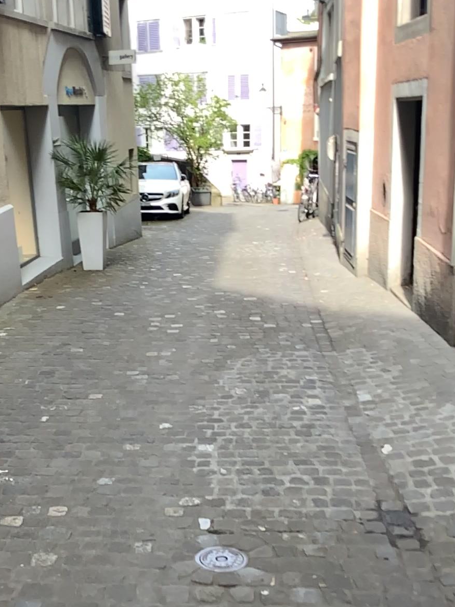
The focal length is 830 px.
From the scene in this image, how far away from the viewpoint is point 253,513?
3303 mm

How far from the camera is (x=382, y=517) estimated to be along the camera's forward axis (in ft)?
10.7

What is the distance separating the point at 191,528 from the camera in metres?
3.16

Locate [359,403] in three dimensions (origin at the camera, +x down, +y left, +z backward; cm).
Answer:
(56, -73, -461)

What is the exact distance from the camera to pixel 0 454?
3.89 metres

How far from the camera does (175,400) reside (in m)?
4.70

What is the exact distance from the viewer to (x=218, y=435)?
13.7ft

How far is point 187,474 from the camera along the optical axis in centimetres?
369

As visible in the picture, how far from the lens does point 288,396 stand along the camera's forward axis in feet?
15.7

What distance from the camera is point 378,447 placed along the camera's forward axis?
3971 millimetres
